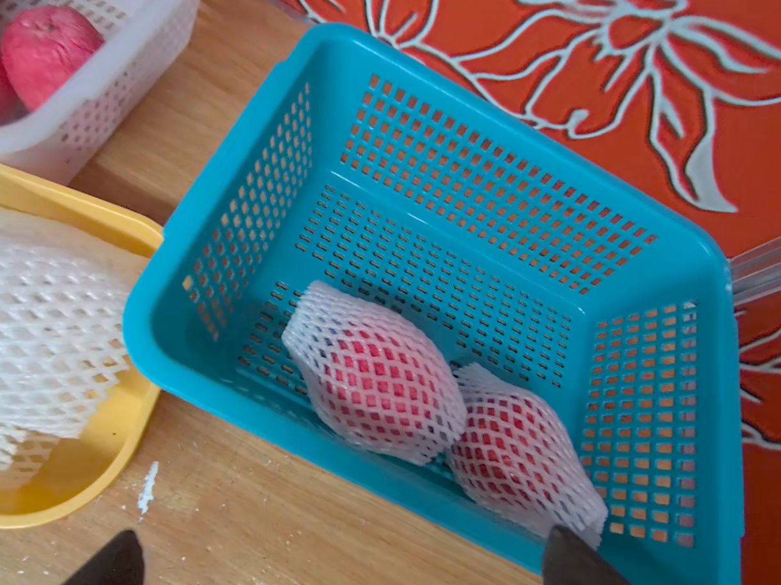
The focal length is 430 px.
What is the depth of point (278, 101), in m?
0.27
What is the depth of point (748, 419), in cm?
41.5
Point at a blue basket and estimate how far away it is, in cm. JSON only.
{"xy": [475, 151], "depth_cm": 32.9}
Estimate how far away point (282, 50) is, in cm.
42.6
